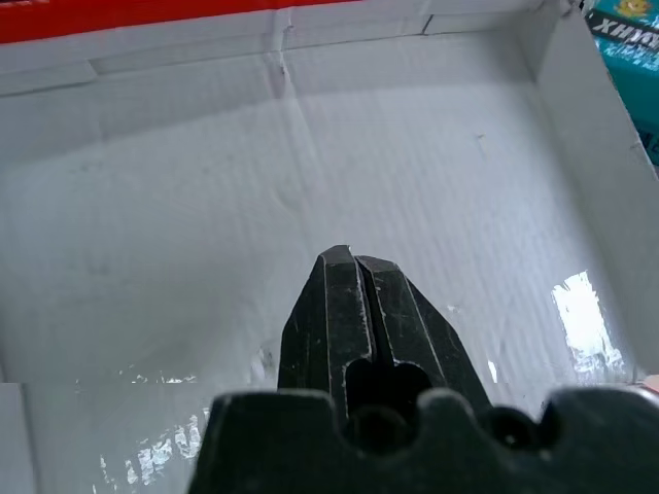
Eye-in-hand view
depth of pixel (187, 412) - 13.8 cm.
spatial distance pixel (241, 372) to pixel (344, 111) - 11.6 cm.
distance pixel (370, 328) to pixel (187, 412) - 9.9 cm.
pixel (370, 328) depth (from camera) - 6.8 cm.
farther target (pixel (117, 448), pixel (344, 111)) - Pixel (344, 111).
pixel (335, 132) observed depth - 17.4 cm.
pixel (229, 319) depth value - 14.8 cm.
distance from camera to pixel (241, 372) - 14.4 cm.
